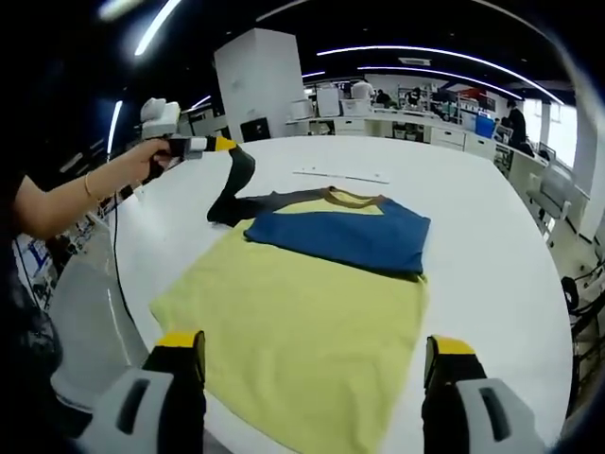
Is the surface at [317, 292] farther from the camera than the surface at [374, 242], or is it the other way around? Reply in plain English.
The surface at [374, 242], by depth.
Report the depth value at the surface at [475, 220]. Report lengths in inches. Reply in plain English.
About 11.9in.
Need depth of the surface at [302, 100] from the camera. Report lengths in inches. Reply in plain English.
About 85.4in from the camera.
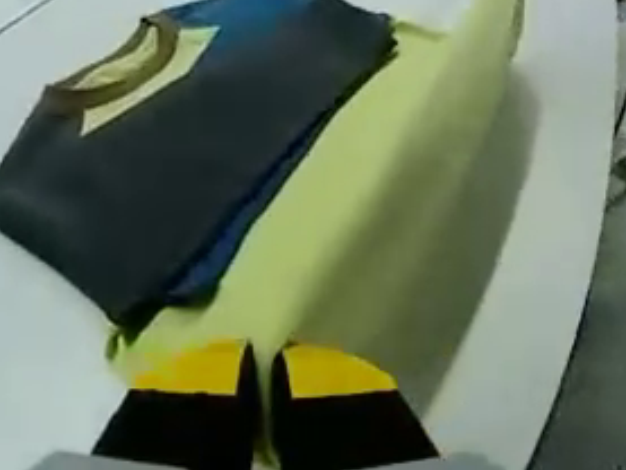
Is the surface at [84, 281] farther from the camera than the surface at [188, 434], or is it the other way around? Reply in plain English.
The surface at [84, 281], by depth.
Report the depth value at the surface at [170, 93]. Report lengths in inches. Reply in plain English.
About 13.1in.
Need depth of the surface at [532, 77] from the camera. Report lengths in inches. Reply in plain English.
About 14.3in from the camera.
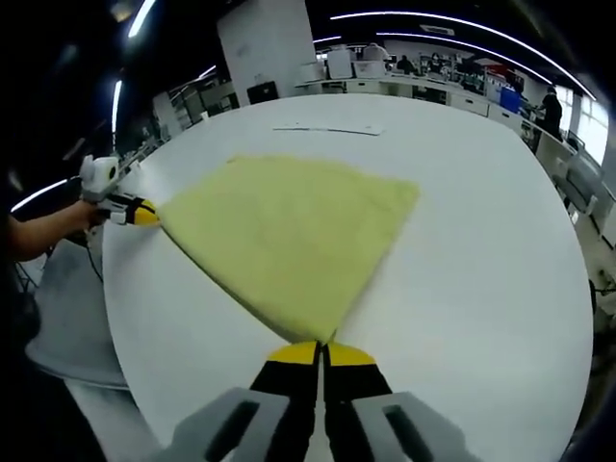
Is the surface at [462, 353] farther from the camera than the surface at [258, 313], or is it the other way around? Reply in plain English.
The surface at [258, 313], by depth.
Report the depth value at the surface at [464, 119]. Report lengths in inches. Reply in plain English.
About 16.5in.
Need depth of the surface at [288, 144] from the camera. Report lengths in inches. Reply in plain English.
About 15.2in from the camera.
